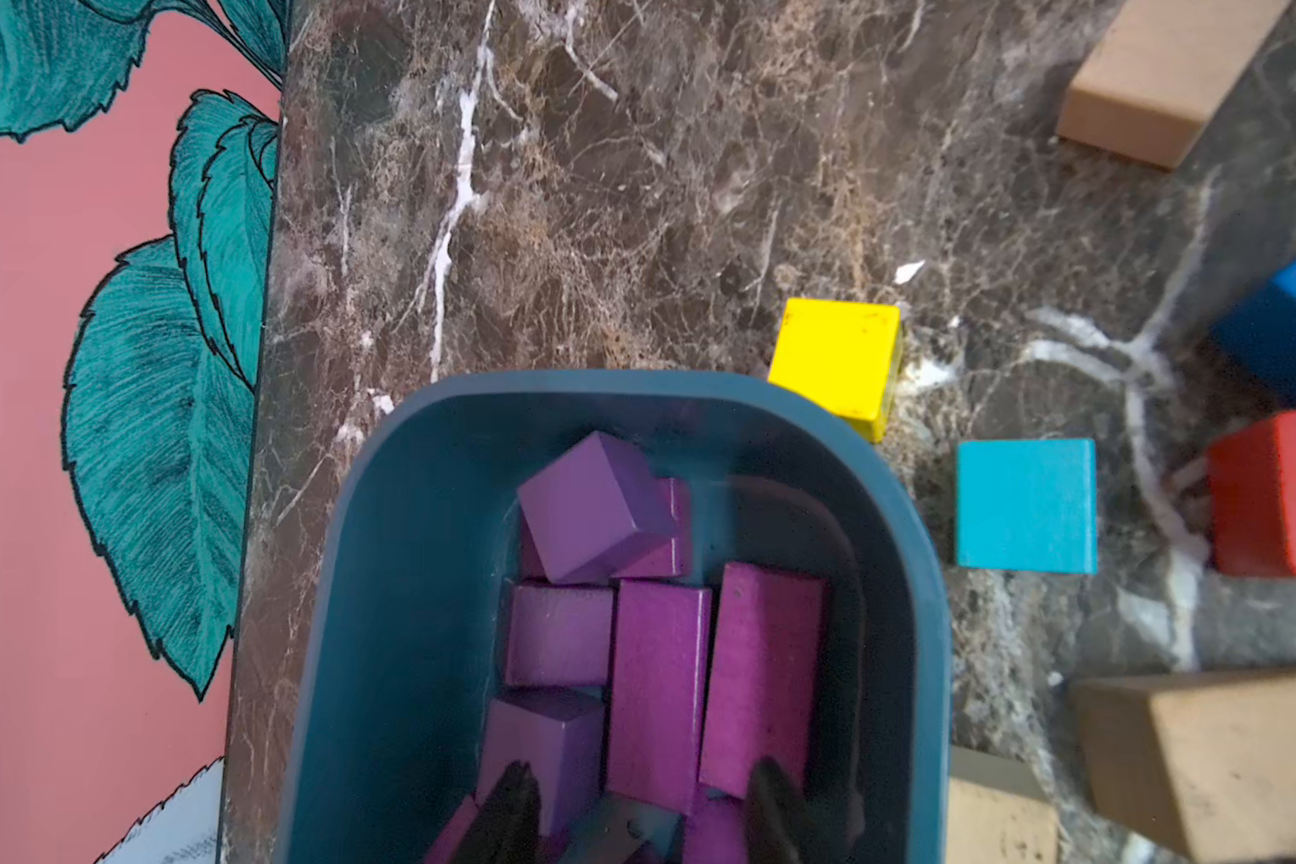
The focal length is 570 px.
Input: Tell me how wide the purple bar at 662,631 is. A rough figure will do.
Output: 29 millimetres
Input: the depth at the purple bar at 662,631? A rough figure will do.
Output: 174 millimetres
Input: Need depth of the yellow cube at 837,351 from the camera. A rough figure will do.
Output: 148 millimetres
